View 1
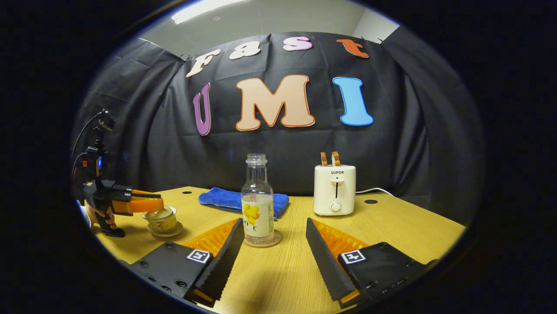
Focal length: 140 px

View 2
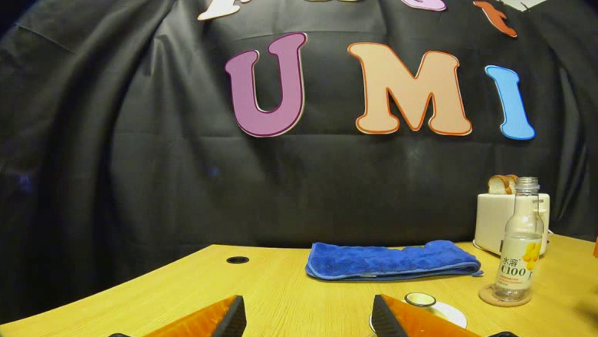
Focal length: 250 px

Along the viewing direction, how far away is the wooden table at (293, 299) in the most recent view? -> ~12.1 in.
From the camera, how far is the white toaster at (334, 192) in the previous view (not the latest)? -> ~13.6 in.
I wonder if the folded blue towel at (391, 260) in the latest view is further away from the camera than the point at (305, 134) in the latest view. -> No.
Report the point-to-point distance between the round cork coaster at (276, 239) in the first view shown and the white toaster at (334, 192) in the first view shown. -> ~8.0 in.
